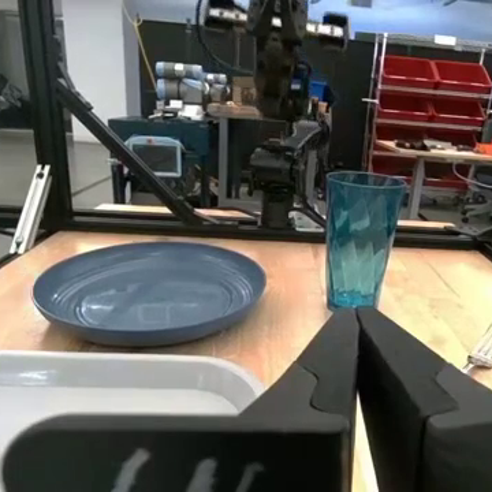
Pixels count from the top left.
Prompt: The cup should sit in the middle of the final image. Trimming is not allowed, only adding canvas: which side, right or left?
Options: right | left
Response: right

Prompt: Is the cup closest to the right or left edge of the photo?
Options: left | right
Response: right

